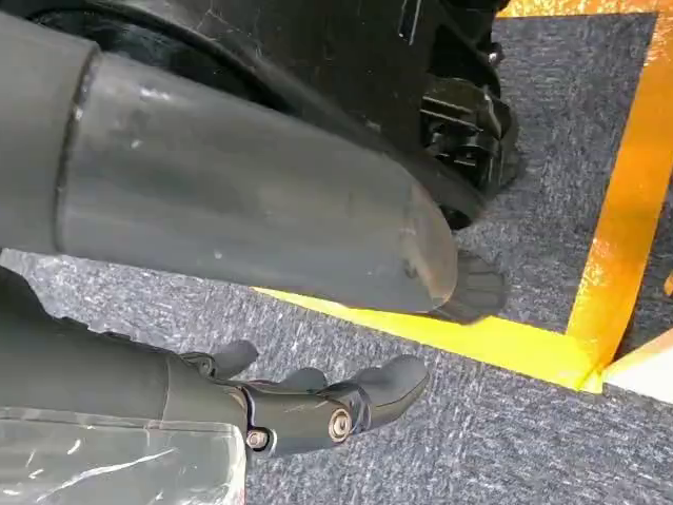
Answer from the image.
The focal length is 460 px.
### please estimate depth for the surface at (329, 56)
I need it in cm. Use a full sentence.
In this image, the depth of the surface at (329, 56) is roughly 19.2 centimetres.

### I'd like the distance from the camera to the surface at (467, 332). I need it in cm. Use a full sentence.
Measured from the camera, the surface at (467, 332) is 67.5 centimetres away.

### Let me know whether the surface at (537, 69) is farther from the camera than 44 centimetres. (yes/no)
yes

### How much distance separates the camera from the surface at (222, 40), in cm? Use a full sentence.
The camera is separated from the surface at (222, 40) by 16.1 centimetres.

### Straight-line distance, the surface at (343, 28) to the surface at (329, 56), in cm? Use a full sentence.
A straight line from the surface at (343, 28) to the surface at (329, 56) would be 1.6 centimetres long.

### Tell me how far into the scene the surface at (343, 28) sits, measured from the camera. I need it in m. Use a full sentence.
In camera coordinates, the surface at (343, 28) has a depth of 0.197 metres.

